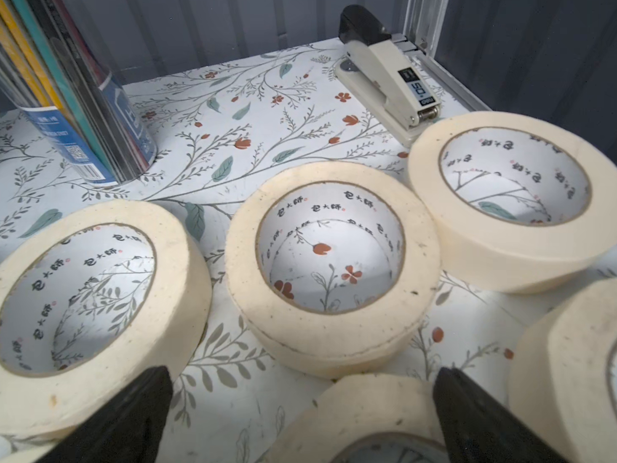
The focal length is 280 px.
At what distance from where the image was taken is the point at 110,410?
7.4 centimetres

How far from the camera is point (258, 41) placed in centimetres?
39.3

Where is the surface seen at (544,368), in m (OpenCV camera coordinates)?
(0.098, 0.053, 0.121)

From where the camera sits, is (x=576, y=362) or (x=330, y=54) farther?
(x=330, y=54)

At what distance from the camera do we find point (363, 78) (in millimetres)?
304

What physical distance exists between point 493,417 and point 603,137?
0.820ft

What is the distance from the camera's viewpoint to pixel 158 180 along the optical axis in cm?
25.1

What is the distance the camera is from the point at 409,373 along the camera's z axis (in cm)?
15.0

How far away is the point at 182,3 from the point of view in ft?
1.127

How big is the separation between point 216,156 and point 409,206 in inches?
7.20

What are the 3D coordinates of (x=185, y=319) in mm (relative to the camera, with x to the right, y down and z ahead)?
(-65, 43, 150)

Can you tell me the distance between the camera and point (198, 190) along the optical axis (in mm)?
240

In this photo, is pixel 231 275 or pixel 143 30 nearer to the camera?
pixel 231 275

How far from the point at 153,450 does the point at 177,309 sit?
0.063 metres

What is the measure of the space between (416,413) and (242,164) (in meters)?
0.213

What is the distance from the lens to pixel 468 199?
0.211 metres

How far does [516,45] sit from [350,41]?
15.7 centimetres

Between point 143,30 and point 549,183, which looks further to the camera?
point 143,30

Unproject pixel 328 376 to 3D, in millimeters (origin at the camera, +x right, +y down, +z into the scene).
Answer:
(10, 67, 145)

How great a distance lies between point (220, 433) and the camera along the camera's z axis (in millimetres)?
141

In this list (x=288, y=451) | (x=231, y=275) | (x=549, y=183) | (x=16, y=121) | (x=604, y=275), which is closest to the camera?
(x=288, y=451)

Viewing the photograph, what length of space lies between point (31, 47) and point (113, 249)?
12.5cm

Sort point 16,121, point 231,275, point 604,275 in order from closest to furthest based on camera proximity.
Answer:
point 231,275
point 604,275
point 16,121
